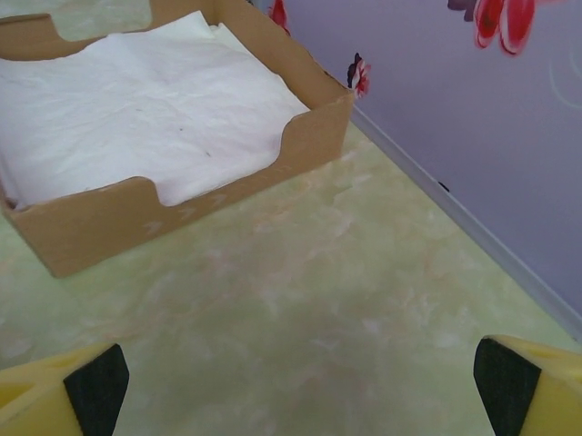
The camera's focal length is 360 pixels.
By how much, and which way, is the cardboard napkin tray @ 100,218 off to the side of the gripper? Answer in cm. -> Left: 10.0 centimeters
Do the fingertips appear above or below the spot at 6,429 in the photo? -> Above
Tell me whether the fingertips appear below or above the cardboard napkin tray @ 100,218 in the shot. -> Below
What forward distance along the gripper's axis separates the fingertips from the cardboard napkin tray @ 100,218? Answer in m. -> 0.094 meters
